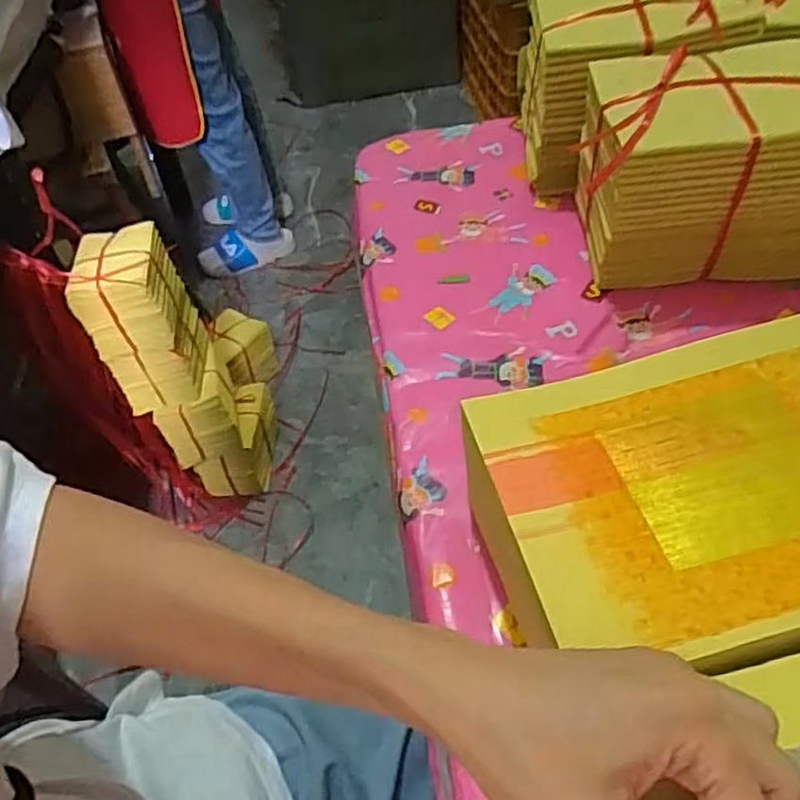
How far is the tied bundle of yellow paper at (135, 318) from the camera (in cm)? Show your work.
Endpoints: (95, 234), (182, 405)
True size ≈ 31.8 cm
Size in the image = √((182 - 95)² + (405 - 234)²) = 192 px
Focal length ≈ 720 px
Depth = focal length · true size / size in the image = 720 · 31.8 / 192 = 119.2 cm
